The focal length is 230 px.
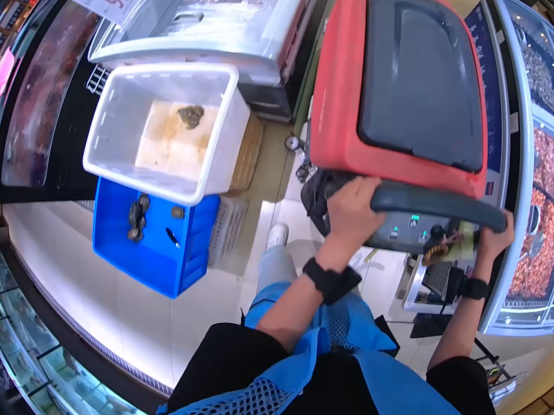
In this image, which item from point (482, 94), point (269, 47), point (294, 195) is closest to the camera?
point (482, 94)

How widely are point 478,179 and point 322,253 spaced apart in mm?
409

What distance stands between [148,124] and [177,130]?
0.572 ft

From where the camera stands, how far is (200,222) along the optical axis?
33.10 inches

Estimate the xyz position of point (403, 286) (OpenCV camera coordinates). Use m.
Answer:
(0.759, 0.494, 1.208)

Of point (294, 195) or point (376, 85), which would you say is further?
point (294, 195)

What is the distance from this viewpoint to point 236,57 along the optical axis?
1.959 feet

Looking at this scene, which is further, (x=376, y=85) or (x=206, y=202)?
(x=206, y=202)

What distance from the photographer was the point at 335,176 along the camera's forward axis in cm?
44.6

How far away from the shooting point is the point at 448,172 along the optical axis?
1.219 feet

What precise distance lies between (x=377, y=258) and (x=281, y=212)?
61.1cm

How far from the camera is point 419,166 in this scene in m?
0.378

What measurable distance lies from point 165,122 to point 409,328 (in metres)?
1.929

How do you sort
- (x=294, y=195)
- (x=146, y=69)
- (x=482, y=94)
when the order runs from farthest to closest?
(x=294, y=195), (x=146, y=69), (x=482, y=94)

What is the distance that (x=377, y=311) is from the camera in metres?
1.241

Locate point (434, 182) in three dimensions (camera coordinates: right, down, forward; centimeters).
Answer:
(30.9, -4.8, 38.0)

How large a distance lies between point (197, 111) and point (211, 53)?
39.2cm

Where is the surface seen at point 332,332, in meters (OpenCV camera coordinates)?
(0.097, 0.233, 0.376)

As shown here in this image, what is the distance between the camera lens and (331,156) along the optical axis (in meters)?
0.458

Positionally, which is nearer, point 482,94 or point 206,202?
point 482,94

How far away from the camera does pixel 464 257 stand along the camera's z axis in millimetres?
376

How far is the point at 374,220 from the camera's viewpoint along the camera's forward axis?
298 millimetres

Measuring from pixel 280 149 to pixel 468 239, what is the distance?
997 mm
